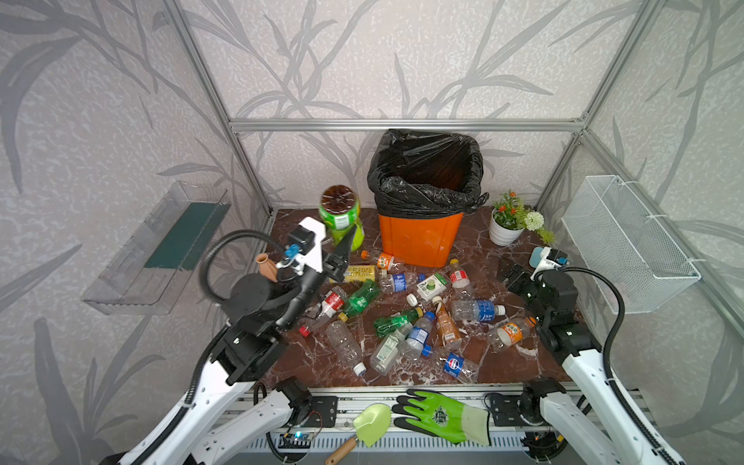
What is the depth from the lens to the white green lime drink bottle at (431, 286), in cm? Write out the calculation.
Actual size ~ 11.4 cm
Opposite edges: (417, 295), (445, 277)
Apparent size = sqrt((445 - 417)**2 + (295 - 277)**2) = 33 px
Focal length ~ 290 px
Distance from the camera = focal length * actual size / apparent size = 290 * 11.4 / 33 = 100.2 cm
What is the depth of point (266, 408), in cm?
59.7
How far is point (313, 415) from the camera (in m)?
0.738
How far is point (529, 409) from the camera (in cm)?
67.1
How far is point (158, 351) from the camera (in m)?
0.704
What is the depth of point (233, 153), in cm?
101.8
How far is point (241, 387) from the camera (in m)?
0.416
